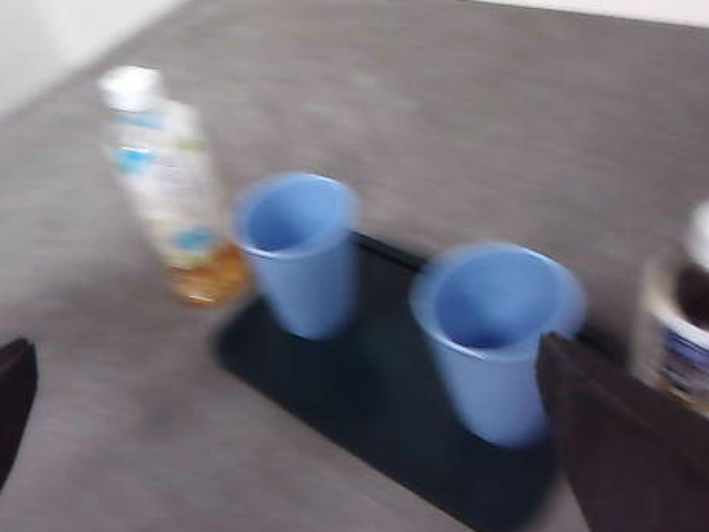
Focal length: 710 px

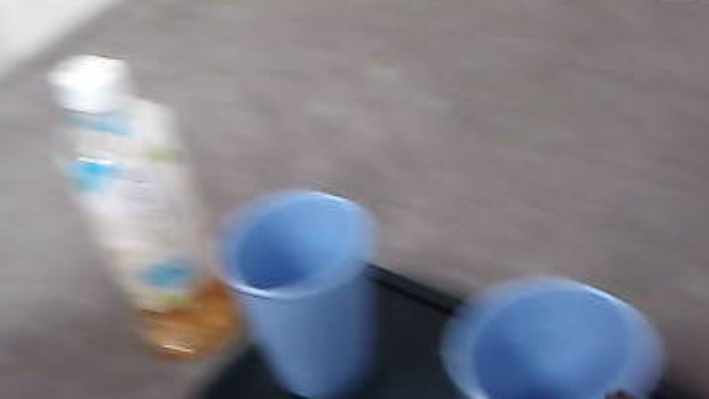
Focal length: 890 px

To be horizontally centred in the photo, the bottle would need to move right.
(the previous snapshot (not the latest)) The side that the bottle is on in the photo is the left.
